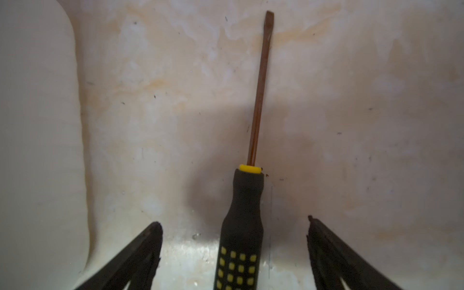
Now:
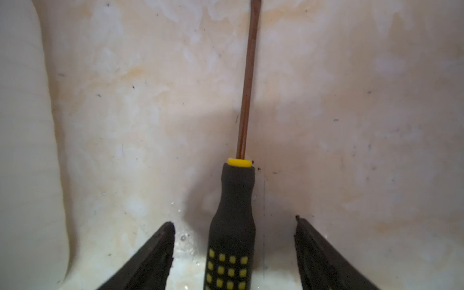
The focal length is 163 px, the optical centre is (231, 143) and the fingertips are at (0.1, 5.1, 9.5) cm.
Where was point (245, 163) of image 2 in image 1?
[255, 169]
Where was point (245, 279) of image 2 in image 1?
[253, 275]
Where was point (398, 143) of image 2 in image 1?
[396, 157]
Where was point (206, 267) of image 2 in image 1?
[218, 263]
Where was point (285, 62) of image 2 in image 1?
[294, 79]
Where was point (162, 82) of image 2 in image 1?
[180, 93]
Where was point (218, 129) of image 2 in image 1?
[230, 138]
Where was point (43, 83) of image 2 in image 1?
[75, 90]
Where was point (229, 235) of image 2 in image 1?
[240, 235]
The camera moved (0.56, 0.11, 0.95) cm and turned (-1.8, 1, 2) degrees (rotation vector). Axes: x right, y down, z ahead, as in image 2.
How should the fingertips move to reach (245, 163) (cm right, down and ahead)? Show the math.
Match in image 1: (255, 169)
Lens distortion: small
Corrected for the turn = (255, 169) rotated by (1.8, -1, -2) degrees = (253, 163)
Shift in x = 253 - 245 = 8 px, too small to triangulate
Estimated depth ≈ 8.8 cm
Right of the camera = (x - centre x) × depth / focal length = (245 - 231) × 8.8 / 163 = 0.8 cm
Down from the camera = (y - centre y) × depth / focal length = (163 - 143) × 8.8 / 163 = 1.1 cm
Offset = (right, down, depth) - fingertips = (0.8, 1.1, 8.8) - (0.1, 5.1, 9.5) = (0.7, -4.0, -0.7) cm
Would closing now pinch that exact spot? no
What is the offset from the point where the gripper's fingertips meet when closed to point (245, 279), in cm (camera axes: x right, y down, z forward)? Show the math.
Match in image 1: (253, 275)
Lens distortion: small
Corrected for the turn = (253, 275) rotated by (1.8, -1, -2) degrees = (254, 266)
Shift in y = 266 - 279 = -13 px
Pixels from centre = 266 - 143 = 123 px
Depth = (focal length × move down - pixels from centre × move ahead) / shift = (163 × 0.11 - 123 × 0.95) / (-13) = (17.93 - 116.85) / (-13) = -98.92 / (-13) = 7.6 cm
Right of the camera ≈ 0.7 cm
Down from the camera ≈ 5.9 cm
Offset = (right, down, depth) - fingertips = (0.7, 5.9, 7.6) - (0.1, 5.1, 9.5) = (0.6, 0.8, -1.9) cm
Would closing now pinch that exact spot? yes
